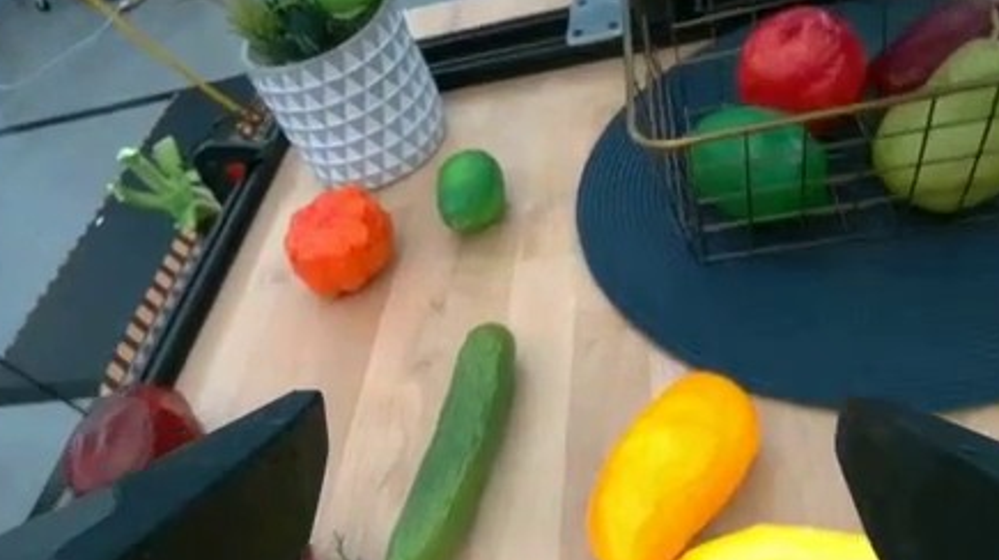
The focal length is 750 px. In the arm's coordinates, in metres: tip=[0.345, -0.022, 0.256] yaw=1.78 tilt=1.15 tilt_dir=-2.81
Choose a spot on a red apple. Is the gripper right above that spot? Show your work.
Red apple: pixel (800, 53)
Where the gripper would land: below the picture
Offset right in the picture ≈ 0.123 m
Offset up in the picture ≈ 0.366 m
Picture right, in the arm's axes = (cos(yaw), sin(yaw)) = (cos(1.78), sin(1.78)) = (-0.208, 0.978)
Picture up, in the arm's axes = (-sin(yaw), cos(yaw)) = (-0.978, -0.208)
Move = offset right × picture right + offset up × picture up = 0.123 × (-0.208, 0.978) + 0.366 × (-0.978, -0.208) = (-0.384, 0.044) m
Goal = tip + move = (0.345, -0.022) + (-0.384, 0.044) = (-0.039, 0.022) m
Distance to move = √((-0.384)² + 0.044²) = 0.387 m
Lined up (within 0.02 m)? 0.387 ≥ 0.02, so no
